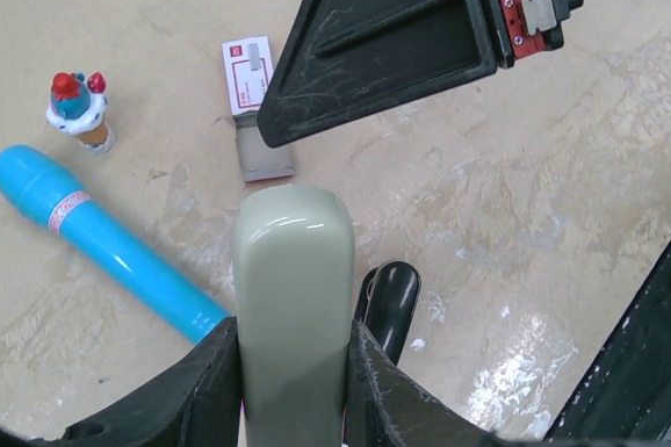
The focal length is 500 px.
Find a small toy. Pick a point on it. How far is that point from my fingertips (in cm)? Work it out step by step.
Where the fingertips would meet: pixel (295, 331), depth ≈ 14.8 cm
Small toy: pixel (77, 105), depth ≈ 33.8 cm
Ahead = object depth - fingertip depth = 33.8 - 14.8 = 19.0 cm
Right of the fingertips ≈ -15.9 cm
Down from the fingertips ≈ -12.3 cm
Straight-line distance = sqrt(ahead^2 + right^2 + down^2) = sqrt(19.0^2 + (-15.9)^2 + (-12.3)^2) = 27.7 cm
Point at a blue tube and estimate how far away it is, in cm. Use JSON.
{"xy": [38, 186], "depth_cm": 34.3}
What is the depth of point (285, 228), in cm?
10.5
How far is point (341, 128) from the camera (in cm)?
40.6
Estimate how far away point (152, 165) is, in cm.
39.3
